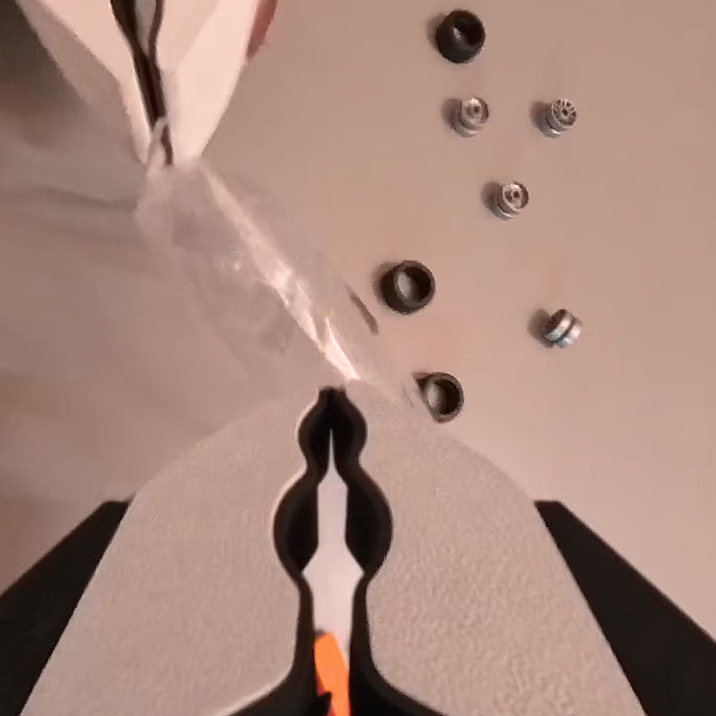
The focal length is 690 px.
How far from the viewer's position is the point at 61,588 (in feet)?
0.256

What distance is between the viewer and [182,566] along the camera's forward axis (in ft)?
0.268

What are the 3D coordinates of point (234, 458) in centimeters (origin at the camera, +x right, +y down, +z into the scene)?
(-1.9, 1.6, 10.3)

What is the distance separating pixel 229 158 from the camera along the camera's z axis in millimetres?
282

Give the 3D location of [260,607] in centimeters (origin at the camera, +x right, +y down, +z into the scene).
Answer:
(-1.1, 2.9, 7.6)

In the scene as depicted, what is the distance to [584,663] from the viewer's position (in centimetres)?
7.1

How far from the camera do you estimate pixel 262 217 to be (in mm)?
149

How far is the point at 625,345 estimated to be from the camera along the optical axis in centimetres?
33.8

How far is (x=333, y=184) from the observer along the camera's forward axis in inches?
11.69

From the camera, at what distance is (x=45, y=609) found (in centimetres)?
7.5

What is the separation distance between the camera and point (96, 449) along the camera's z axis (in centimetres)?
23.8
